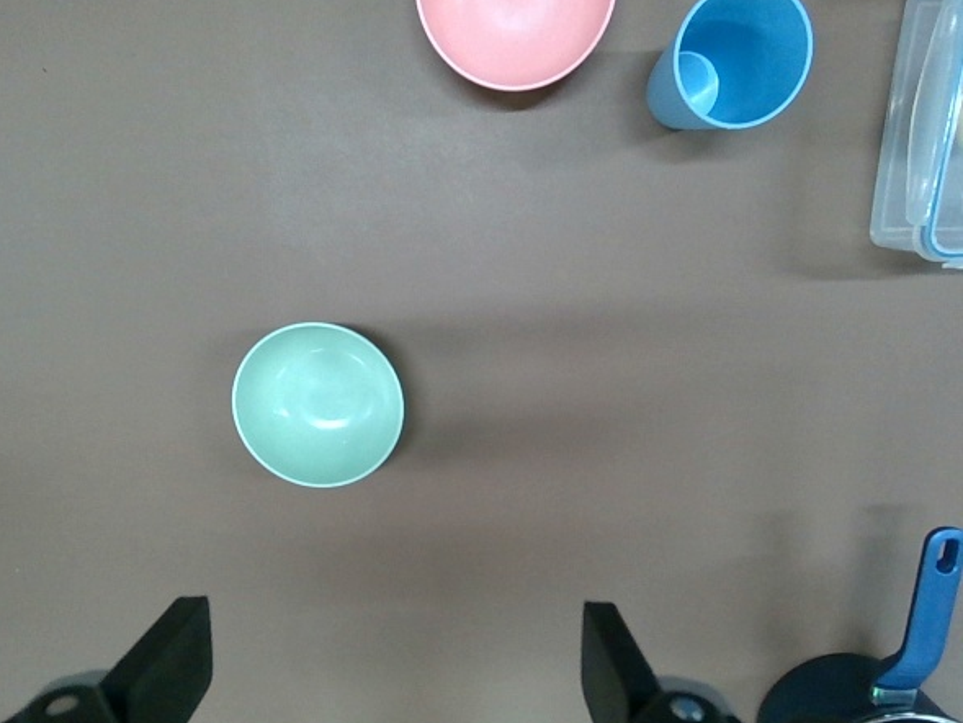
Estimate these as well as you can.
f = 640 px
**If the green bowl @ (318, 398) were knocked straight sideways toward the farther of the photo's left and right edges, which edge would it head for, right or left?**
Right.

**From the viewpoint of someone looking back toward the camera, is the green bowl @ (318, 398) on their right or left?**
Right.

